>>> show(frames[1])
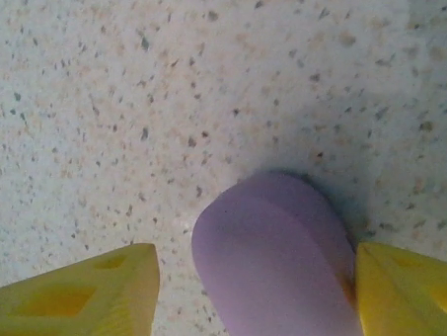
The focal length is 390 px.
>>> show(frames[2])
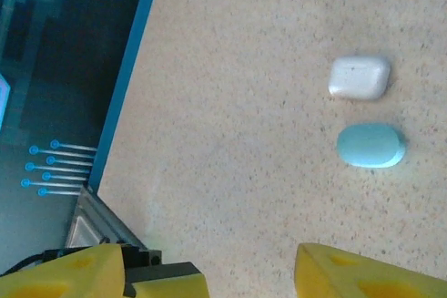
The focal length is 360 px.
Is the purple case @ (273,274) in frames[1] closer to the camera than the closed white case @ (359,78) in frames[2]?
Yes.
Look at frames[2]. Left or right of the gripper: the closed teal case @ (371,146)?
Right.
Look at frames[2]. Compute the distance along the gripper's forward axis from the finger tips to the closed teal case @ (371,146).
~8.7 inches.
